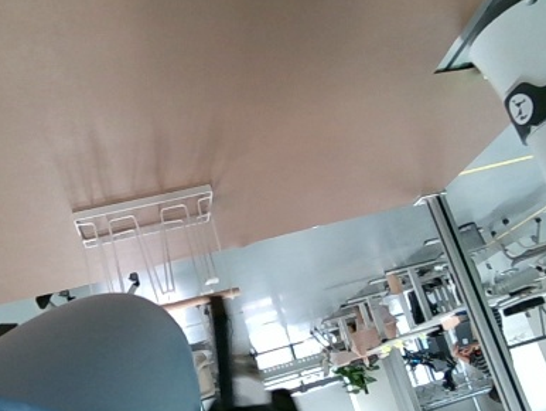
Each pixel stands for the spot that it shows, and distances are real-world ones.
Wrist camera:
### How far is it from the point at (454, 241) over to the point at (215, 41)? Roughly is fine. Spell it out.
one hundred two centimetres

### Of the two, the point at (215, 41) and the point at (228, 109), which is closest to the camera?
the point at (215, 41)

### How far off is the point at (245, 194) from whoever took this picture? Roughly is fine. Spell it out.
one hundred two centimetres

